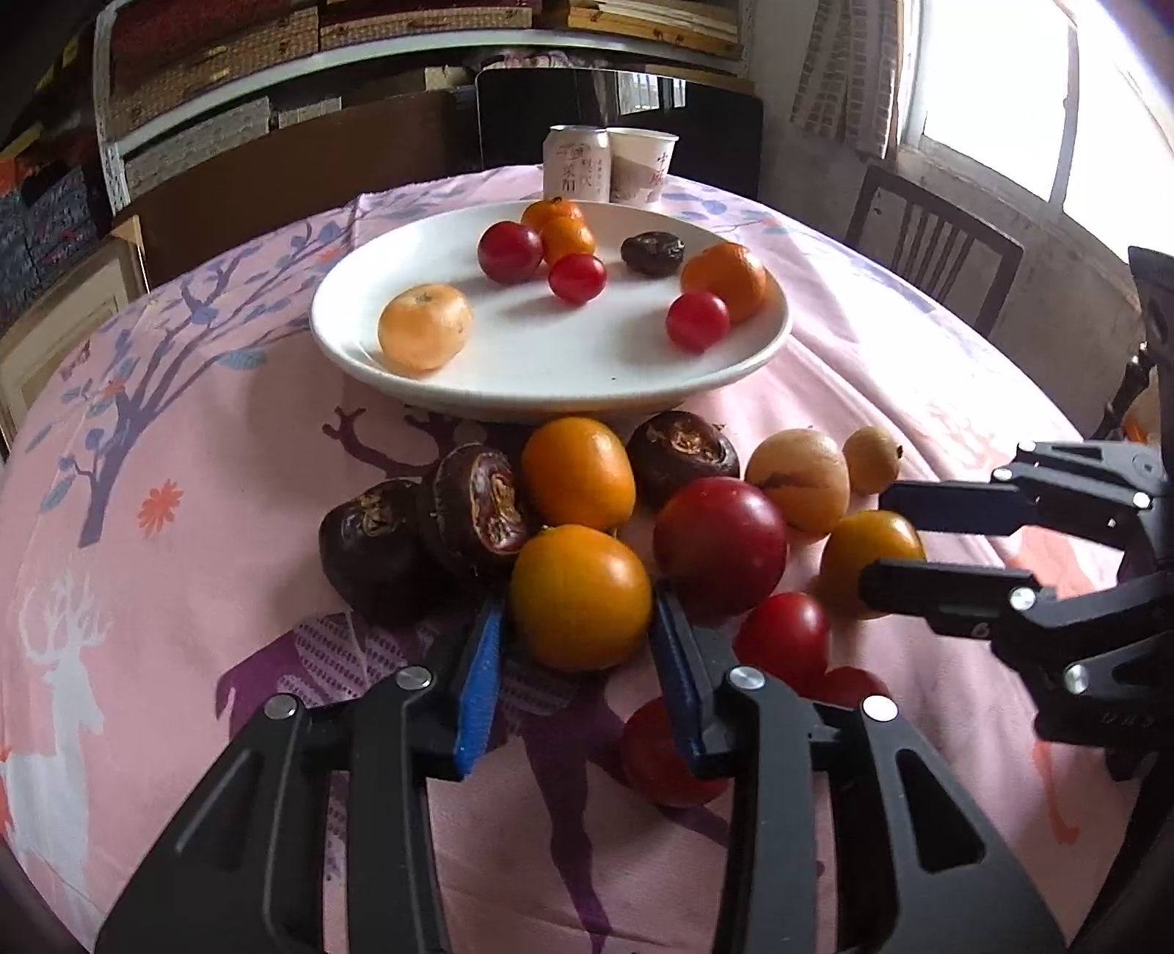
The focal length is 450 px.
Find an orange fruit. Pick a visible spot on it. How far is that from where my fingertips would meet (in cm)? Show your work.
Where the fingertips would meet: pixel (580, 601), depth ≈ 13.1 cm
Orange fruit: pixel (580, 595), depth ≈ 10.2 cm
Forward = object depth − fingertip depth = 10.2 − 13.1 = -2.9 cm
Right of the fingertips ≈ 0.0 cm
Down from the fingertips ≈ -0.9 cm
Distance = √(forward² + right² + down²) = √((-2.9)² + 0.0² + (-0.9)²) = 3.0 cm
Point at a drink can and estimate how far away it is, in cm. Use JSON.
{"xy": [577, 162], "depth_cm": 33.1}
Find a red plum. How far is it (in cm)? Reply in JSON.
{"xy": [720, 544], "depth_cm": 11.1}
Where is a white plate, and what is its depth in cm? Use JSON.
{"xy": [514, 368], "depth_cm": 19.7}
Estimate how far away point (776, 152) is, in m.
1.140
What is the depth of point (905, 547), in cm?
11.0
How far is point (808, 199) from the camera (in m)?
1.173
